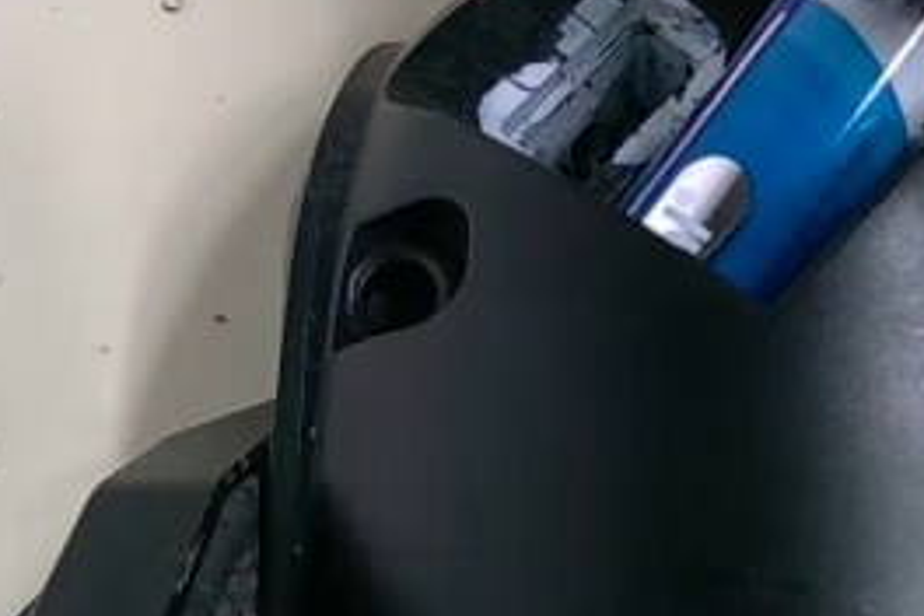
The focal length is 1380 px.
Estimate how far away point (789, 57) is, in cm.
8.4
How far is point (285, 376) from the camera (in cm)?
8.3
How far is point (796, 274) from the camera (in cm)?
8.1
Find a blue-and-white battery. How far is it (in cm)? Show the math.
Position in the image: (848, 78)
Edge pixels: (749, 41), (907, 162)
Size in pixels = √((907 - 749)² + (162 - 41)²) = 199 px
Real size ≈ 1.2 cm
Distance = focal length · real size / size in pixels = 1380 · 1.2 / 199 = 8.3 cm
